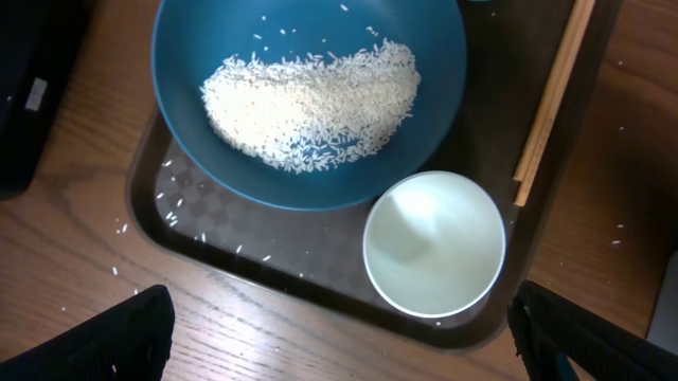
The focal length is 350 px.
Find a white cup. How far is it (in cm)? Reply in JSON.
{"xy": [434, 237], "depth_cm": 25.9}
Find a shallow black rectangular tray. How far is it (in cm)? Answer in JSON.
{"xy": [309, 239], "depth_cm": 26.3}
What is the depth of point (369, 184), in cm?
23.1
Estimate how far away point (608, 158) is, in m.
0.274
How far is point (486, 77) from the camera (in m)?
0.271
